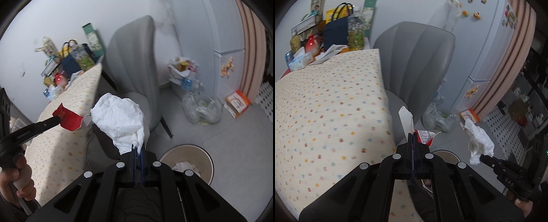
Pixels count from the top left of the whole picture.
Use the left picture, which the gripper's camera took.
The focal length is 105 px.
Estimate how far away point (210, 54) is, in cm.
51.5
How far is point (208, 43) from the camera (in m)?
0.462
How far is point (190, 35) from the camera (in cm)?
58.0
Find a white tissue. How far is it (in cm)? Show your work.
Location: (119, 117)
Edges: (107, 136), (140, 108)
Apparent size = √((140 - 107)² + (136 - 108)²) = 43 px
True size ≈ 5.0 cm
Depth = focal length × true size / apparent size = 105 × 5.0 / 43 = 12.2 cm
